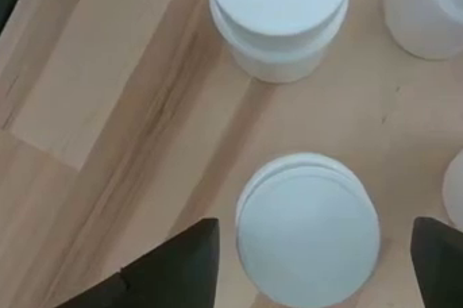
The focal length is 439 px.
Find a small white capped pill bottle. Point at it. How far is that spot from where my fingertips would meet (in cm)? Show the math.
Where the fingertips would meet: at (319, 234), depth ~ 10.9 cm
Small white capped pill bottle: at (308, 231), depth ~ 10.7 cm
Forward = object depth - fingertip depth = 10.7 - 10.9 = -0.2 cm
Right of the fingertips ~ -0.3 cm
Down from the fingertips ~ -0.1 cm
Total distance = sqrt(forward**2 + right**2 + down**2) = sqrt((-0.2)**2 + (-0.3)**2 + (-0.1)**2) = 0.4 cm
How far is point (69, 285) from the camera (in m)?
0.180
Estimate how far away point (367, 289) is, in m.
0.180
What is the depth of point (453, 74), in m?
0.175
